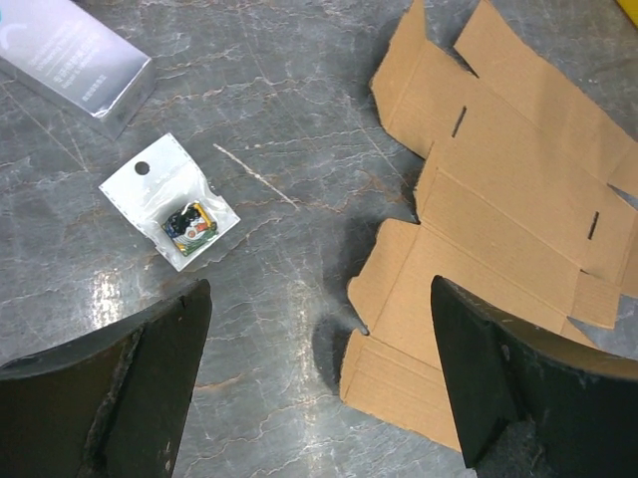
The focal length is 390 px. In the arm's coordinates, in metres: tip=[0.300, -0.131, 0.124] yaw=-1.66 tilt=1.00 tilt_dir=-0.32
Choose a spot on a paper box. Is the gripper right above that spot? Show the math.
Paper box: at (56, 49)
Where the gripper would land: (261, 285)
Offset right in the picture ~ -0.111 m
Offset up in the picture ~ 0.116 m
Picture right, in the arm's axes = (cos(yaw), sin(yaw)) = (cos(-1.66), sin(-1.66)) = (-0.089, -0.996)
Picture up, in the arm's axes = (-sin(yaw), cos(yaw)) = (0.996, -0.089)
Move = offset right * picture right + offset up * picture up = -0.111 * (-0.089, -0.996) + 0.116 * (0.996, -0.089) = (0.125, 0.100) m
New position = tip + move = (0.300, -0.131) + (0.125, 0.100) = (0.425, -0.031) m
Distance to move = sqrt(0.125**2 + 0.100**2) = 0.160 m
Lined up (within 0.02 m)? 0.160 >= 0.02, so no
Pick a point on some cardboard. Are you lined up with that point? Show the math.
Cardboard: at (523, 224)
Where the gripper would land: (261, 285)
Offset right in the picture ~ 0.228 m
Offset up in the picture ~ 0.051 m
Picture right, in the arm's axes = (cos(yaw), sin(yaw)) = (cos(-1.66), sin(-1.66)) = (-0.089, -0.996)
Picture up, in the arm's axes = (-sin(yaw), cos(yaw)) = (0.996, -0.089)
Move = offset right * picture right + offset up * picture up = 0.228 * (-0.089, -0.996) + 0.051 * (0.996, -0.089) = (0.031, -0.232) m
New position = tip + move = (0.300, -0.131) + (0.031, -0.232) = (0.331, -0.363) m
Distance to move = sqrt(0.031**2 + (-0.232)**2) = 0.234 m
Lined up (within 0.02 m)? 0.234 >= 0.02, so no
